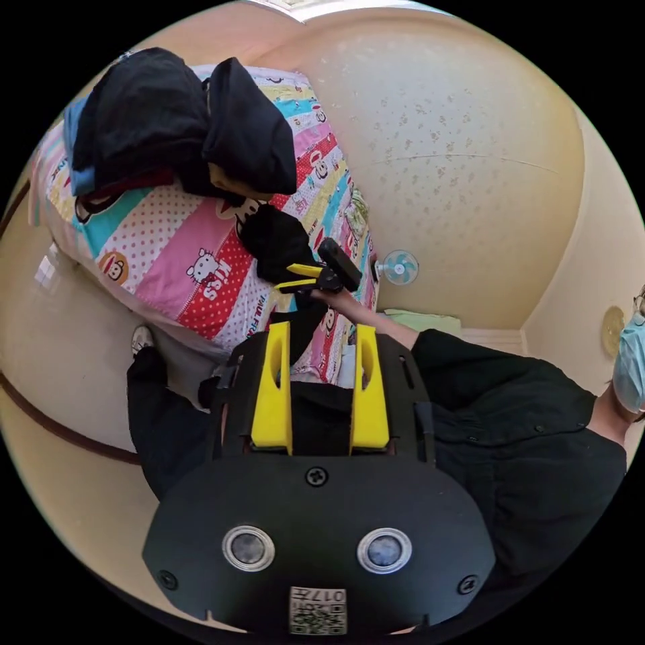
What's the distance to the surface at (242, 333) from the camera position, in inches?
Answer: Approx. 21.0 in
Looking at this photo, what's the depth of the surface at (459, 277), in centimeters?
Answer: Approx. 210.4 cm
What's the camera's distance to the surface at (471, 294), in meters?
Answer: Approx. 2.256 m
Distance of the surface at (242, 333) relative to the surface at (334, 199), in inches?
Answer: Approx. 44.2 in
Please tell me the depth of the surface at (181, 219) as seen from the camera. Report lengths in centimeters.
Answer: Approx. 33.3 cm
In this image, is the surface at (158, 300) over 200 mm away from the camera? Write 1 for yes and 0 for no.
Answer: 1
